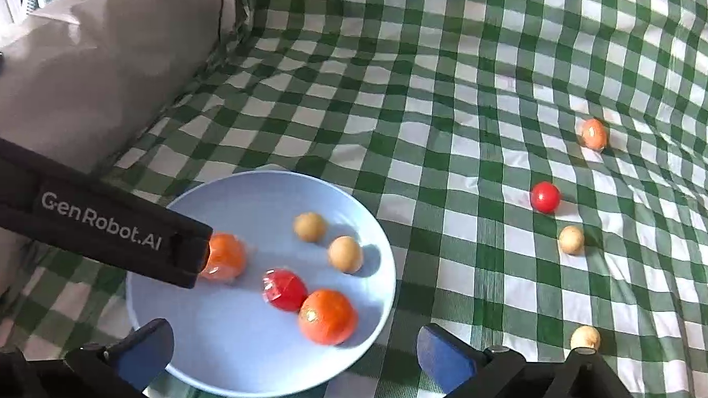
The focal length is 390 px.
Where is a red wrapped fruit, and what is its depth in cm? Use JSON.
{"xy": [284, 289], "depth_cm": 26.5}
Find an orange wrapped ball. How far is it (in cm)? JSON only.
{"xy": [593, 132], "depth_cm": 38.1}
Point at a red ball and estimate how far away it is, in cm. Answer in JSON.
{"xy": [545, 196], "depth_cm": 32.7}
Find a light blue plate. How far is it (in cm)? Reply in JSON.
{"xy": [248, 369], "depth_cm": 24.8}
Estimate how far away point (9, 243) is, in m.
0.259
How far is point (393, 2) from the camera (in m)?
0.498
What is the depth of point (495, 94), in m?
0.455
